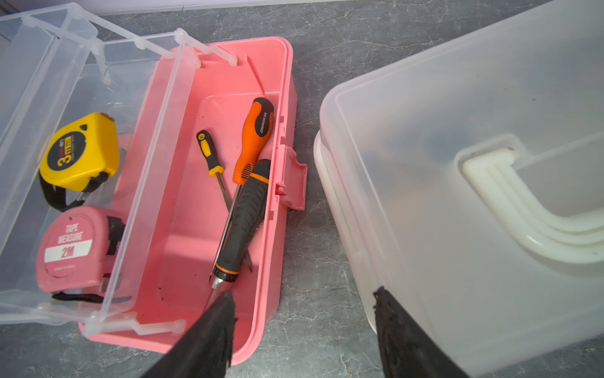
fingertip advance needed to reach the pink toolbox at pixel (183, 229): 0.14 m
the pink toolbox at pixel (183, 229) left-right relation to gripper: left
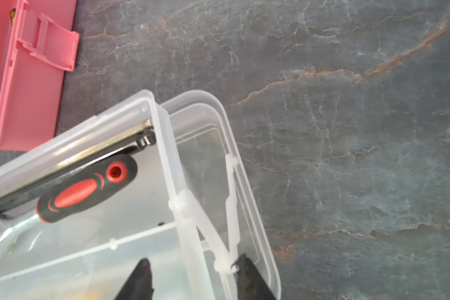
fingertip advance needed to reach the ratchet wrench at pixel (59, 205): 0.07 m
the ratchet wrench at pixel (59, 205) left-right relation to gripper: left
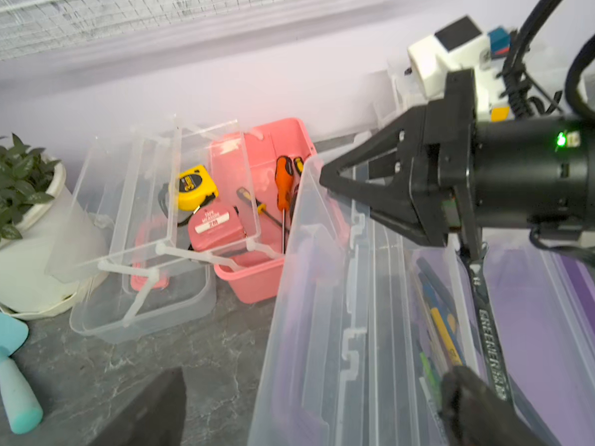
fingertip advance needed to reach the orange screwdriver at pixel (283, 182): 0.42 m
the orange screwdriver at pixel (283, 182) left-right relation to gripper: left
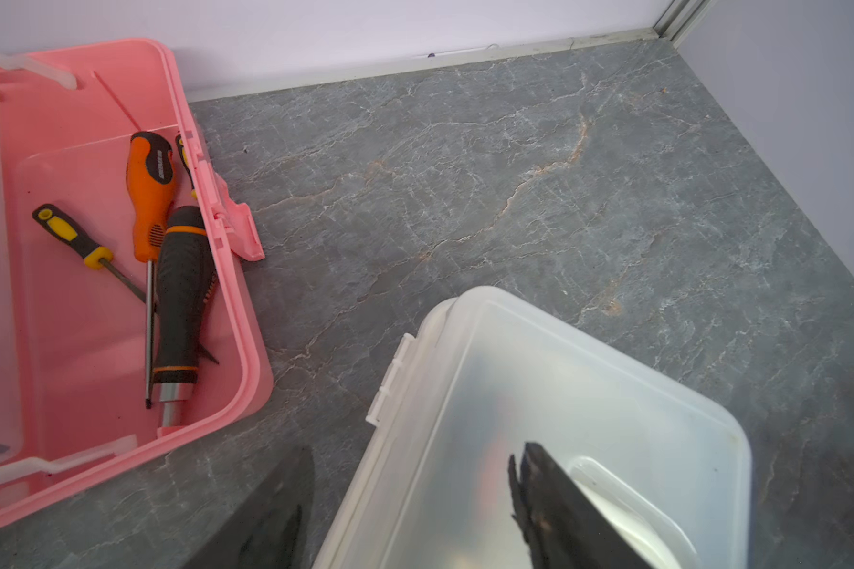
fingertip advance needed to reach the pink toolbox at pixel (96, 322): 0.13 m
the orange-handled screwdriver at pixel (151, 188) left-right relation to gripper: left
